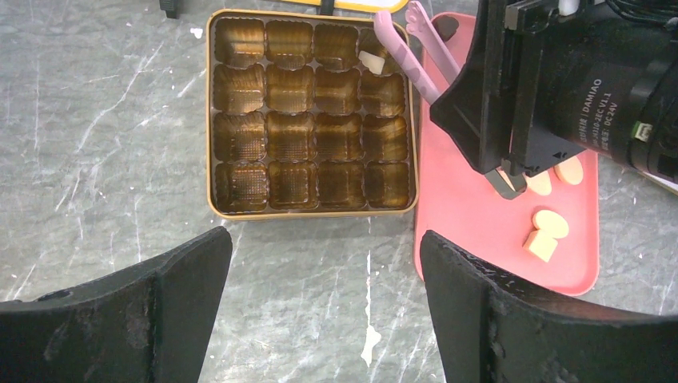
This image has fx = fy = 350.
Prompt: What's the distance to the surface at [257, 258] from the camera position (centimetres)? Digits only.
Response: 33.3

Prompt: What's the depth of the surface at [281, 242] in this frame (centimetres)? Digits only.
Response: 33.9

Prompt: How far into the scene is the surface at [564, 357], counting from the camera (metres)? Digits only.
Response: 0.055

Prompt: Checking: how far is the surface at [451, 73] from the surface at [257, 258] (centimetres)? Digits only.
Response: 23.8

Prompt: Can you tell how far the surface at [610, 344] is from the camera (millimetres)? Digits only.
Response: 48

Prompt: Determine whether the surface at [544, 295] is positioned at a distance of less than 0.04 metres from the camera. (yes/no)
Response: No.

